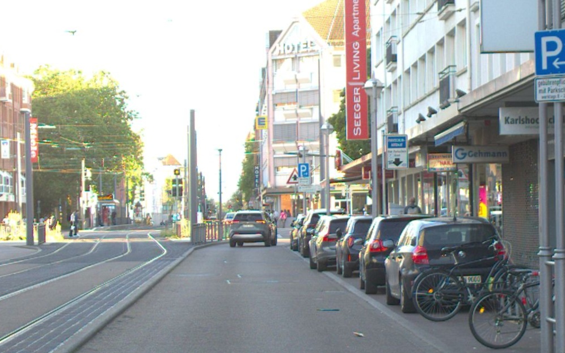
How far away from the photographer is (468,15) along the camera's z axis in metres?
58.1

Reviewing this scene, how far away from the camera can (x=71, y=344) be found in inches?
853

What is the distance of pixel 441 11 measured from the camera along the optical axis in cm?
6883

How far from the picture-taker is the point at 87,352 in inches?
813

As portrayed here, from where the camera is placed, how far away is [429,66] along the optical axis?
236 ft
